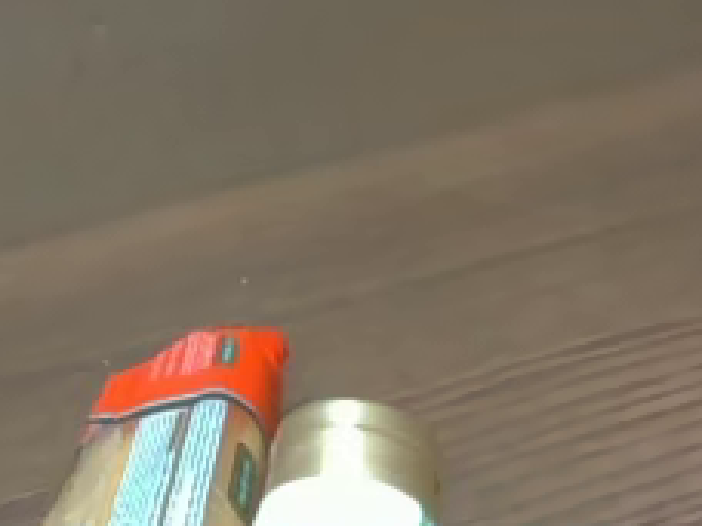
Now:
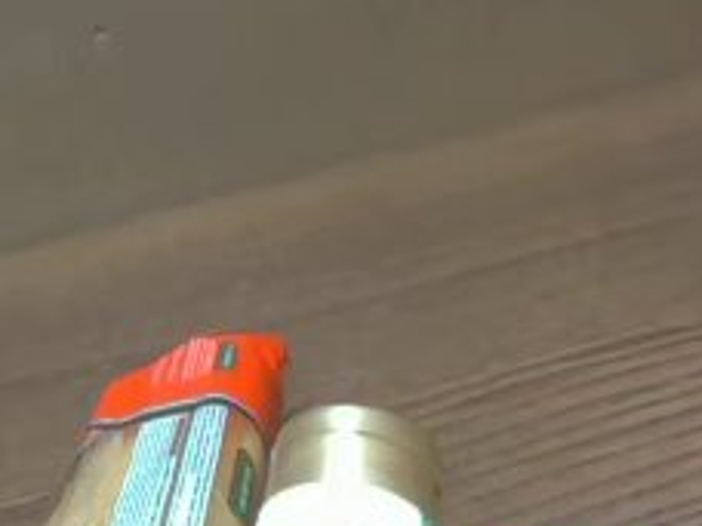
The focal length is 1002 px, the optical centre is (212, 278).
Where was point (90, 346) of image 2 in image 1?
[89, 341]
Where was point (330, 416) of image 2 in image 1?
[330, 411]
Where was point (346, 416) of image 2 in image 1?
[346, 410]
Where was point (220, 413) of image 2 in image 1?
[219, 408]
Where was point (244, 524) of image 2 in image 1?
[244, 519]
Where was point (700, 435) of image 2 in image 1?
[701, 428]
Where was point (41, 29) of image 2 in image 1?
[39, 23]
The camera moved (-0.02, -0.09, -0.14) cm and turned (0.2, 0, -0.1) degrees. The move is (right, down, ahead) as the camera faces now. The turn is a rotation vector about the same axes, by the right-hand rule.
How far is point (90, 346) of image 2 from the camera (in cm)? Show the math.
Match in image 1: (89, 341)
Lens distortion: small
With the camera's turn undone = (89, 341) rotated by (-0.2, 0, 0.1) degrees = (89, 344)
Disparity in y = 344 - 346 = -2 px, too small to triangulate
Depth ≈ 50.8 cm
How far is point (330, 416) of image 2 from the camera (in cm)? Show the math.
Match in image 1: (330, 411)
Lens distortion: small
With the camera's turn undone = (330, 411) rotated by (-0.2, 0, 0.1) degrees = (330, 415)
Disparity in y = 415 - 416 = -1 px, too small to triangulate
Depth ≈ 27.2 cm
